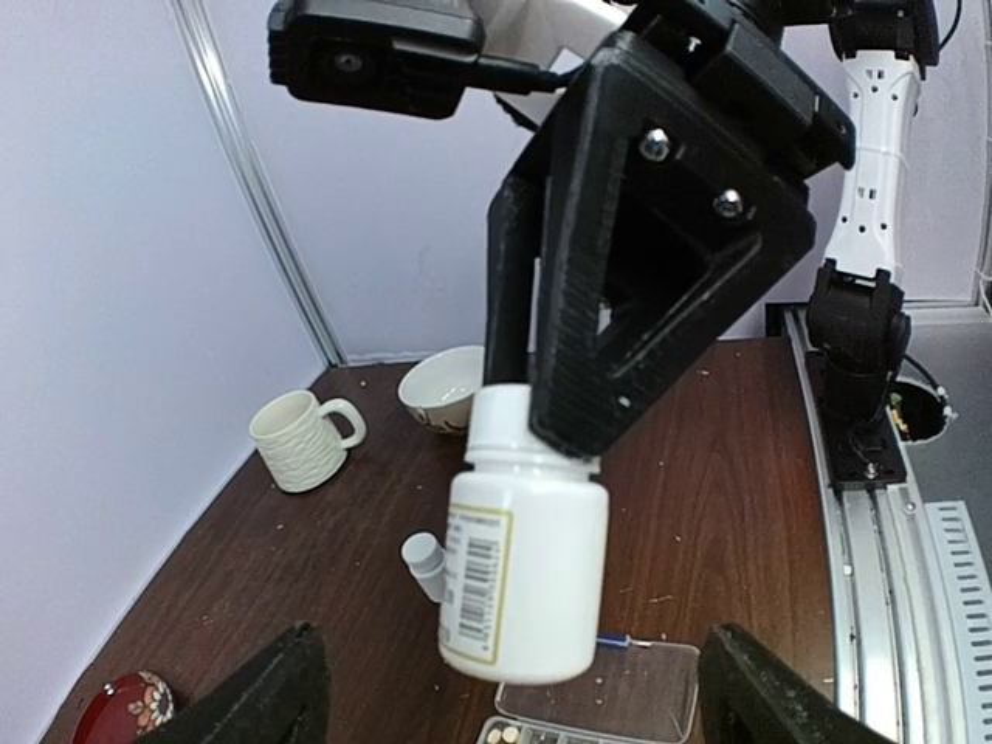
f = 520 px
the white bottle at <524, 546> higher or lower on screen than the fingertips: Higher
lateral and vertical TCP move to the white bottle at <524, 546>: Right by 0.001 meters and up by 0.023 meters
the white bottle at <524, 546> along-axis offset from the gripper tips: 0.008 meters
